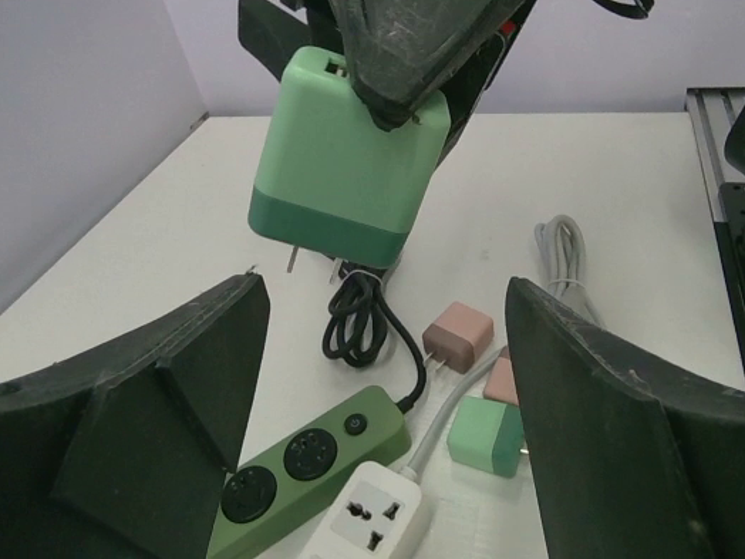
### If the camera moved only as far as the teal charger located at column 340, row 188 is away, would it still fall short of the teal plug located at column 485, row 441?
Yes

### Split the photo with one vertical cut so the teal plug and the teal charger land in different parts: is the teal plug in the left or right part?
Right

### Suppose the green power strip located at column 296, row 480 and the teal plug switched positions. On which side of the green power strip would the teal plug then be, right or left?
Left

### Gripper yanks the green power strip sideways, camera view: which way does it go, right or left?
Right

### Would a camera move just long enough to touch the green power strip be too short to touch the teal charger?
No

